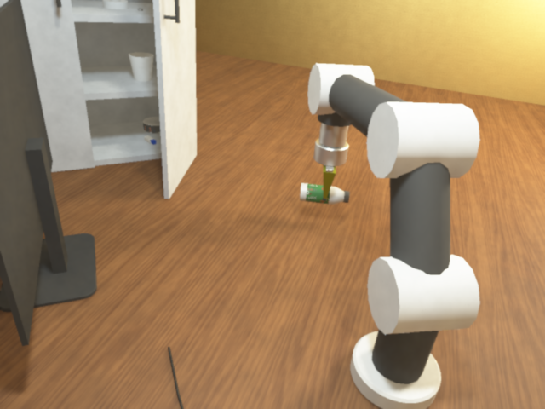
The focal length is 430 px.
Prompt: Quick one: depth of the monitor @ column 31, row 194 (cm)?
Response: 75 cm

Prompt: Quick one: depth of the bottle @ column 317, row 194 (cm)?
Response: 107 cm

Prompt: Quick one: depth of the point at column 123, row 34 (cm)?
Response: 145 cm

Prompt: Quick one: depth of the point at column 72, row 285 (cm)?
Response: 84 cm

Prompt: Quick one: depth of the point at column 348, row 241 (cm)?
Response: 106 cm

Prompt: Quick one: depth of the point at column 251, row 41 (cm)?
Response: 276 cm

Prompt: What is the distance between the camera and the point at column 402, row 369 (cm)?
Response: 65 cm

